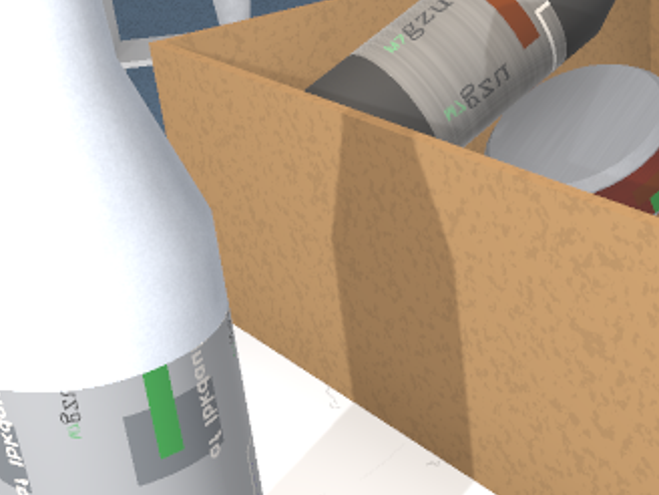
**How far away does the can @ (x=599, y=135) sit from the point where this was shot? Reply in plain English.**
The depth is 0.488 meters.

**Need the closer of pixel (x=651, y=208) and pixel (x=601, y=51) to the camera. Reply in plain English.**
Pixel (x=651, y=208), by the look of it.

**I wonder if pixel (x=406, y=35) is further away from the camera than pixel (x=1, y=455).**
Yes

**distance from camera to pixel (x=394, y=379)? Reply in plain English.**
0.438 meters or so.

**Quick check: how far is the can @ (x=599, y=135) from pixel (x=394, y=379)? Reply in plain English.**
roughly 0.136 meters

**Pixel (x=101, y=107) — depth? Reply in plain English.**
I'd estimate 0.265 meters.

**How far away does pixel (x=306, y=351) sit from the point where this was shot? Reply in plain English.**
Maybe 0.492 meters.

